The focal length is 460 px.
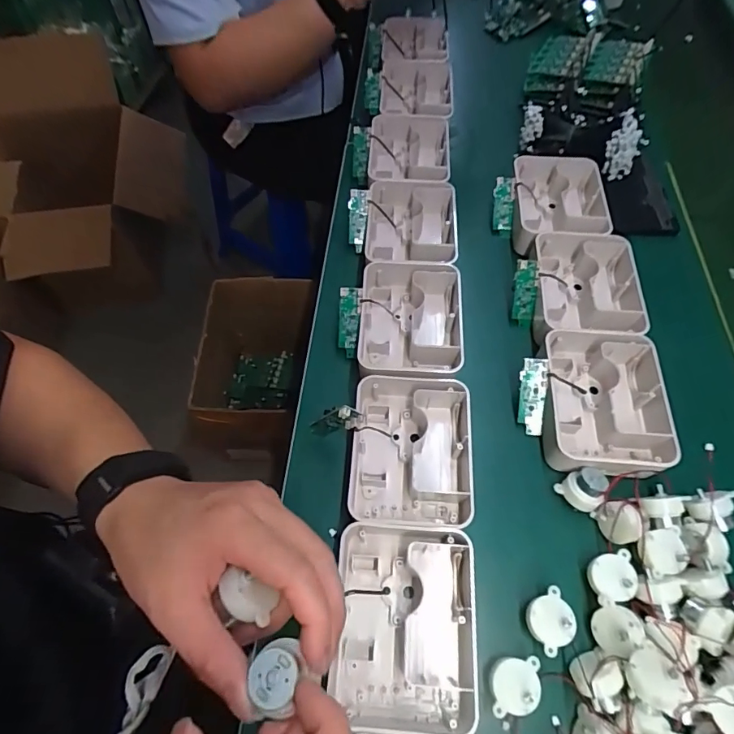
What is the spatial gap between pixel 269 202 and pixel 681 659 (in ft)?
4.088

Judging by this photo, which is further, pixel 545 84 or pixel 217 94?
pixel 217 94

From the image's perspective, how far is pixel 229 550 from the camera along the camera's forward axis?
0.222 metres

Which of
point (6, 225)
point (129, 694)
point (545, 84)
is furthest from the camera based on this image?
point (6, 225)

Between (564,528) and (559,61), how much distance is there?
2.048 ft

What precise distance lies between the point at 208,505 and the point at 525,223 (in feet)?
1.457

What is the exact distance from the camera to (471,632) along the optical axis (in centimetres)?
32.2

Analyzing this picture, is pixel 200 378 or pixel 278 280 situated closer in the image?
pixel 278 280

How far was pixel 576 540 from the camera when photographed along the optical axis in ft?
1.257

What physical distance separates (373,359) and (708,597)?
32.6cm

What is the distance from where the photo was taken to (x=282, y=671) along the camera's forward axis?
208 mm

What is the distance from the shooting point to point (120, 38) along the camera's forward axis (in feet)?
4.826

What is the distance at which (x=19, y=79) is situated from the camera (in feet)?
4.224

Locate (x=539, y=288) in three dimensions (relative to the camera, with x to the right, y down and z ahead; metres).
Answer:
(0.178, -0.081, 0.470)

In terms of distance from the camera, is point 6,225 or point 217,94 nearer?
point 217,94

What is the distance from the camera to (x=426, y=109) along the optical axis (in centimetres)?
61.9

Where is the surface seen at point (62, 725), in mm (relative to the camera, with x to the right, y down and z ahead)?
(-257, 303, 385)

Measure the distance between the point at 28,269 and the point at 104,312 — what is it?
0.215m

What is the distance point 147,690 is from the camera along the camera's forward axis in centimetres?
38.5

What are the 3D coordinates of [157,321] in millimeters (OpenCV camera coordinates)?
(-570, -123, 1243)

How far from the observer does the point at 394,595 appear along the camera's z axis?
358 mm

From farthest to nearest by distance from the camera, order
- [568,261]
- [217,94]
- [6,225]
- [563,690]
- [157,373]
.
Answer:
[157,373] → [6,225] → [217,94] → [568,261] → [563,690]

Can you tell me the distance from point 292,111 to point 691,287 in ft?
2.548
